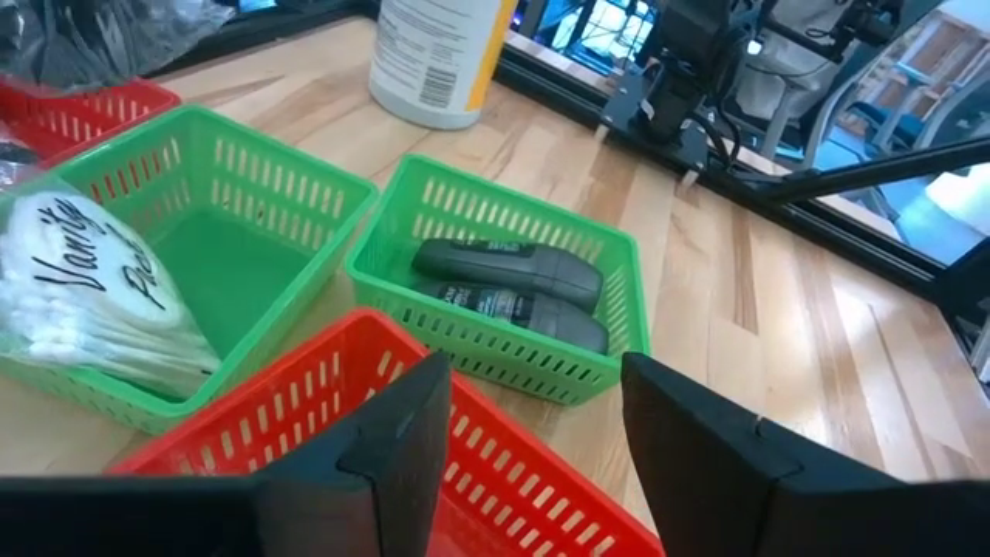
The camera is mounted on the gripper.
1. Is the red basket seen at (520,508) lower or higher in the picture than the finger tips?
lower
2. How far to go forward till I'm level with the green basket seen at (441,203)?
around 0.214 m
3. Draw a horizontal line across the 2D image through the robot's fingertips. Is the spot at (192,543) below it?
yes
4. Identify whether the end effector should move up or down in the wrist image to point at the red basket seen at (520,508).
down
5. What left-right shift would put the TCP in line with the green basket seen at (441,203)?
0.046 m to the left
